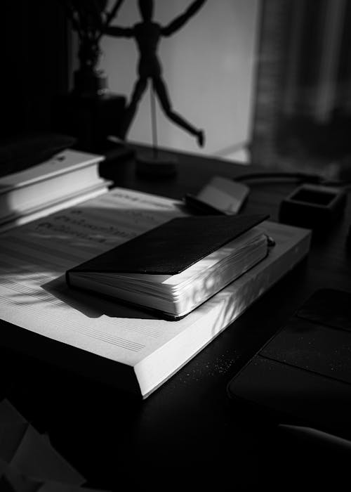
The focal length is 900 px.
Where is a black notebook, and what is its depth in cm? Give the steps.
Position in the image: (175, 263)
Endpoints: (70, 285), (267, 239)
Span in the image = sqrt((267 - 70)**2 + (285 - 239)**2) = 202 px
True span ~ 14.8 cm
Distance = focal length * true span / span in the image = 900 * 14.8 / 202 = 65.9 cm
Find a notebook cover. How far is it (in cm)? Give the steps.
Position in the image: (172, 244)
Endpoints: (67, 275), (267, 216)
Span in the image = sqrt((267 - 67)**2 + (275 - 216)**2) = 209 px
True span ~ 15.7 cm
Distance = focal length * true span / span in the image = 900 * 15.7 / 209 = 67.6 cm
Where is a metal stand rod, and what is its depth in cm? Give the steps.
Position in the image: (154, 123)
Endpoints: (151, 85), (155, 158)
Span in the image = sqrt((155 - 151)**2 + (158 - 85)**2) = 73 px
True span ~ 8.1 cm
Distance = focal length * true span / span in the image = 900 * 8.1 / 73 = 99.9 cm
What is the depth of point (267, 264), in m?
0.710
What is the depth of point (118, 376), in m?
0.598
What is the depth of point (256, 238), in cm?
70.3
